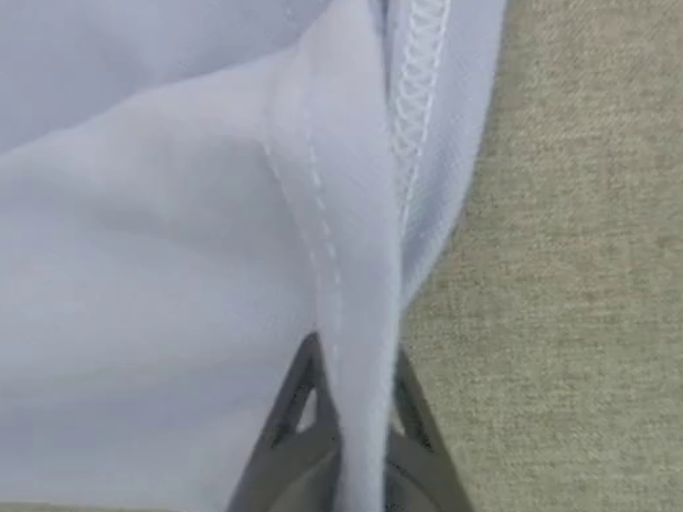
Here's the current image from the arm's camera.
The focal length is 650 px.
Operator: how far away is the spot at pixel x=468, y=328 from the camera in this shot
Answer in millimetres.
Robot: About 125 mm.
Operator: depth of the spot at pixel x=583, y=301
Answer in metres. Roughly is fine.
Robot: Looks like 0.12 m.
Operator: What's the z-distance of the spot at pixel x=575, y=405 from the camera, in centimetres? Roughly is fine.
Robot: 12 cm or so.
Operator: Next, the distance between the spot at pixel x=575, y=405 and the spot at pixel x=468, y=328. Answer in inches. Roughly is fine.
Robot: Close to 1 in.
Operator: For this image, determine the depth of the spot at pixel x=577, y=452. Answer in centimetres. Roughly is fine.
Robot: About 12 cm.
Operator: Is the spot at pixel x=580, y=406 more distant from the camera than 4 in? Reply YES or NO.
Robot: YES
